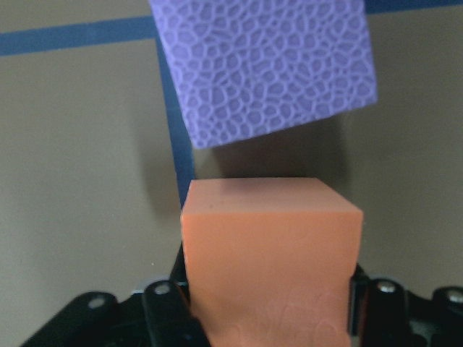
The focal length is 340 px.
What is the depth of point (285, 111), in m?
0.10
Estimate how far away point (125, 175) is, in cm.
17.2
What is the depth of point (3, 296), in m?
0.19
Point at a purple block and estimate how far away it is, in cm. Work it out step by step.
Position in the image: (261, 66)
Edge pixels: (172, 75), (368, 29)
Size in the image = √((368 − 172)² + (75 − 29)²) = 201 px
Actual size ≈ 5.8 cm
Depth = focal length × actual size / size in the image = 340 × 5.8 / 201 = 9.8 cm
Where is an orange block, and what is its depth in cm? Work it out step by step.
Position in the image: (272, 243)
Edge pixels: (185, 262), (356, 262)
Size in the image = 356 − 185 = 171 px
Actual size ≈ 5.9 cm
Depth = focal length × actual size / size in the image = 340 × 5.9 / 171 = 11.7 cm
